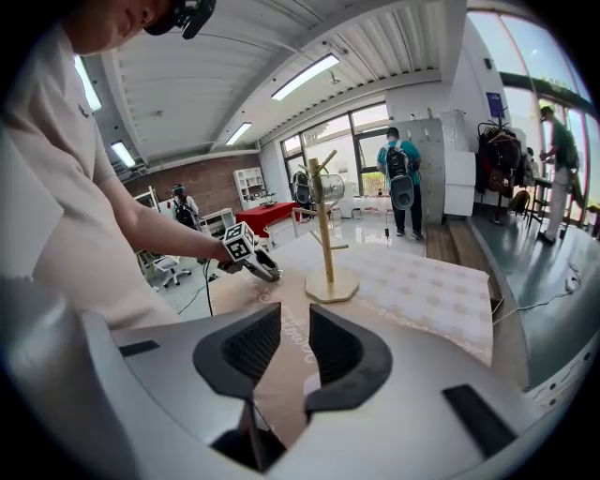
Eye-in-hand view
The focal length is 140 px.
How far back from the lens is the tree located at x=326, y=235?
approx. 0.34 m
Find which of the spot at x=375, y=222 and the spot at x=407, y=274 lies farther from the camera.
the spot at x=375, y=222
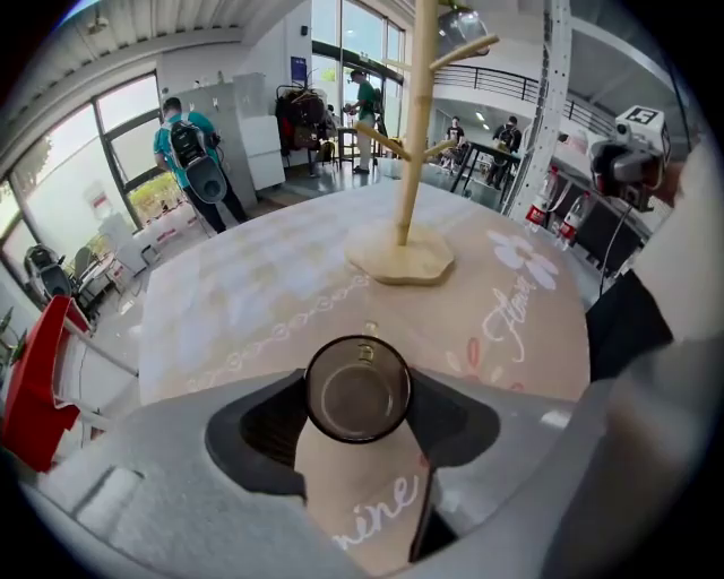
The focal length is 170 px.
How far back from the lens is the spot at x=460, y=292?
approx. 0.19 m
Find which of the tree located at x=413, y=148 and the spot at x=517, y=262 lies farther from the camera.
the spot at x=517, y=262
